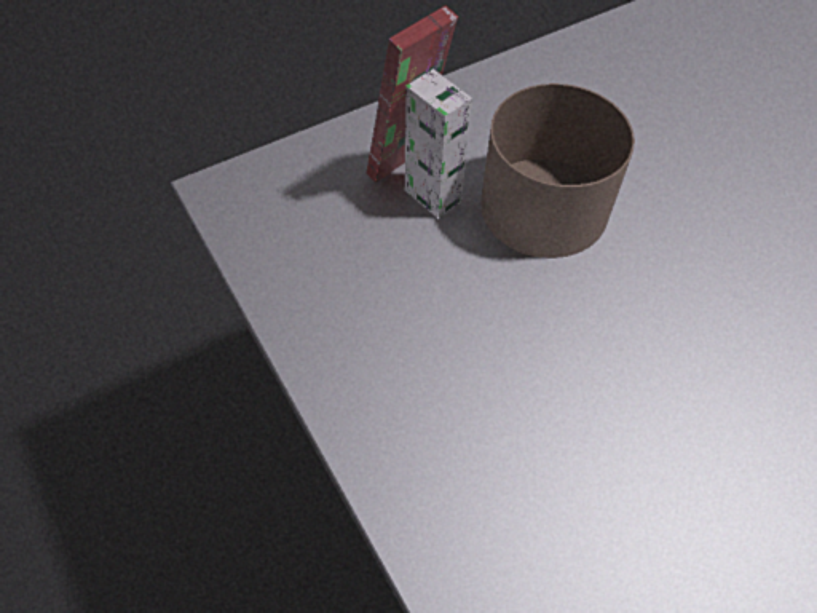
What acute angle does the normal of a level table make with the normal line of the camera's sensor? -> 33°
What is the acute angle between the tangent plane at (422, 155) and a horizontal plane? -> 90°
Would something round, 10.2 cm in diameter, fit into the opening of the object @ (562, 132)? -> yes
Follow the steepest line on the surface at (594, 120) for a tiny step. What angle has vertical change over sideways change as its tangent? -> 90°
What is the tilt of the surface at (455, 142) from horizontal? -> 90°
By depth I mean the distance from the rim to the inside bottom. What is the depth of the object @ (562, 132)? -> 13.0 cm
